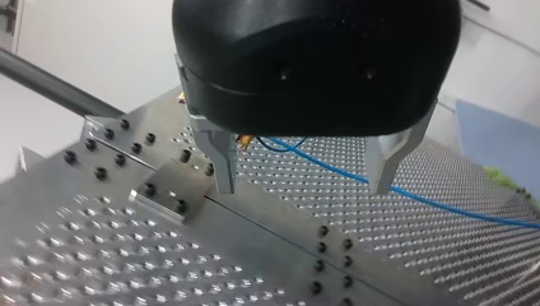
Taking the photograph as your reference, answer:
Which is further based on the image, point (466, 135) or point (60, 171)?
point (466, 135)

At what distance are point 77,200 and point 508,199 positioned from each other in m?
0.91

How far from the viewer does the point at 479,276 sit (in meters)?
0.51

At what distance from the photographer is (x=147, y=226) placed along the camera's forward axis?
308 mm

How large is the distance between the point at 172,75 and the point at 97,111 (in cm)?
118.3

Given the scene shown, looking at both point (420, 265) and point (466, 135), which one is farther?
point (466, 135)

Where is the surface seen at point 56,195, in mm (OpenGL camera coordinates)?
(-163, -23, -292)

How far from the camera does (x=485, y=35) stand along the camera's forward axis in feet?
4.85

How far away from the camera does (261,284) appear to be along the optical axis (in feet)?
1.03

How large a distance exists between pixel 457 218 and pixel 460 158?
412 millimetres

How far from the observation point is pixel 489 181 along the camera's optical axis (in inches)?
37.58

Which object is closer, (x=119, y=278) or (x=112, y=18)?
(x=119, y=278)

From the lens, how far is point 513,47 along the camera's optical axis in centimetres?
147.5

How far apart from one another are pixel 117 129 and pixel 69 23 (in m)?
1.47

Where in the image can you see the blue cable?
(330, 167)

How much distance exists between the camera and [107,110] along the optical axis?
47.8cm

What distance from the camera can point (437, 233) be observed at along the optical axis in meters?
0.55

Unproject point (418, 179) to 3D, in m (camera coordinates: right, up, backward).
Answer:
(0.265, -0.026, -0.715)
